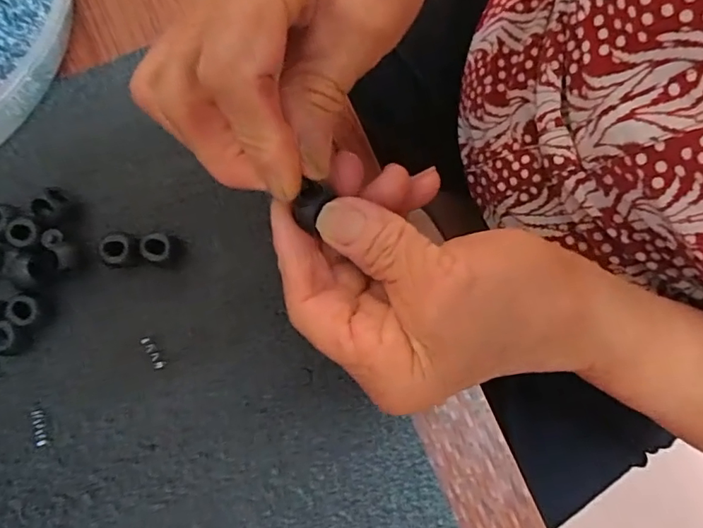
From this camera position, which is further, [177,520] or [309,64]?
[177,520]

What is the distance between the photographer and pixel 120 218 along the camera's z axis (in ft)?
0.84

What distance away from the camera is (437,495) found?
24.7 cm

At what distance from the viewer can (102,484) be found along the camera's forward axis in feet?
0.80

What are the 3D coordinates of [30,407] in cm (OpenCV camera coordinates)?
(-14.9, 6.7, 24.5)

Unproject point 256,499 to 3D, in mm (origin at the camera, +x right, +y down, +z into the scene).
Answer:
(-43, 107, 242)

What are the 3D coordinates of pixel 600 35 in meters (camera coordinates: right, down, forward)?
(0.118, -0.108, 0.248)

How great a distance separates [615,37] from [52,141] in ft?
0.91

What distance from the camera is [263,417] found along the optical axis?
0.25 metres

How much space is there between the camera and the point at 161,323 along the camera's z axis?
0.821 ft

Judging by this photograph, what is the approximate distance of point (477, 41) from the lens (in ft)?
1.16

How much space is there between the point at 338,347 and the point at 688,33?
18.9 cm

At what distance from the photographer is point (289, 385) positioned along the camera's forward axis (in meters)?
0.25

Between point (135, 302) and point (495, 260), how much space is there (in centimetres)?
16.9

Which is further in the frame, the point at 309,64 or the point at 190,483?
the point at 190,483

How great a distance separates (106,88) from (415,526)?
0.26 metres

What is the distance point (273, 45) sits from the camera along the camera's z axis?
0.15 m

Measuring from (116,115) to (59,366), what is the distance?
0.411 ft

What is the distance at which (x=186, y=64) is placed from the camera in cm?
16.3

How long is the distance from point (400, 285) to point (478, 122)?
20.0 centimetres

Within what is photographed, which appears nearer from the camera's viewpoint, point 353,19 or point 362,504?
point 353,19
